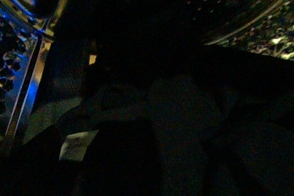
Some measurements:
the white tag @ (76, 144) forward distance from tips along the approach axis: 89 mm.
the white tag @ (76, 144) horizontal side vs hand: Left.
